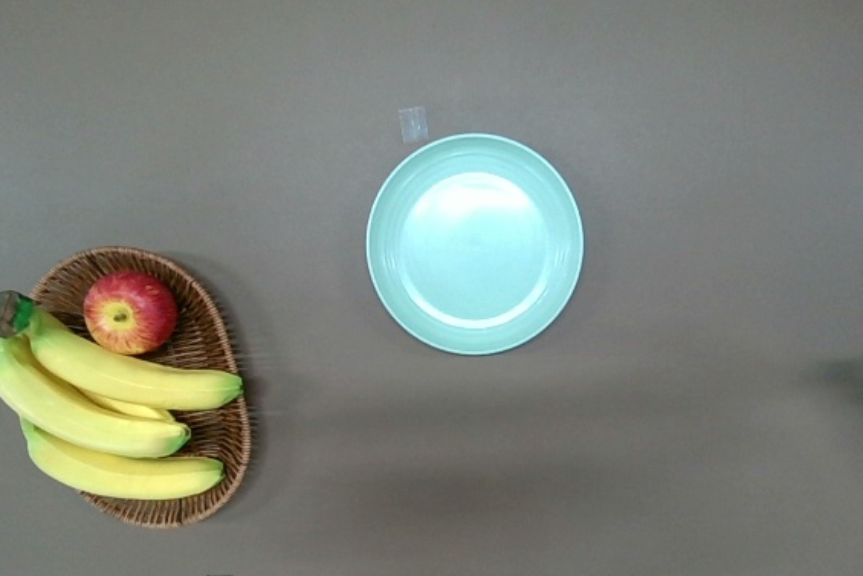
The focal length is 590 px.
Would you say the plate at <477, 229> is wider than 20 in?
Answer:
no
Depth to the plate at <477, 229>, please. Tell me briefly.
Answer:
The depth is 22 in.
